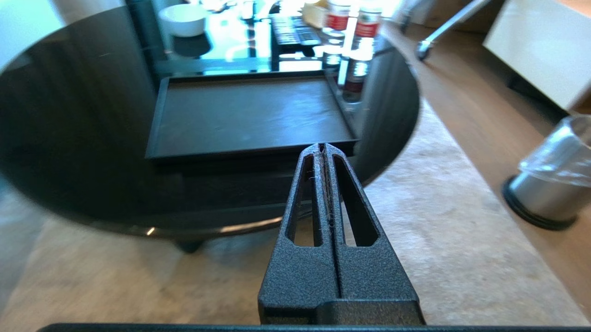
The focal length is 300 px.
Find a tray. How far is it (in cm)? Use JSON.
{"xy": [247, 114], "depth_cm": 55.0}
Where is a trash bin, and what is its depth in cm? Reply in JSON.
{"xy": [546, 194], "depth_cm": 88.6}
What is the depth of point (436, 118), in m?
1.323
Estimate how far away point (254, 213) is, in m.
0.382
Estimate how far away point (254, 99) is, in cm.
58.4
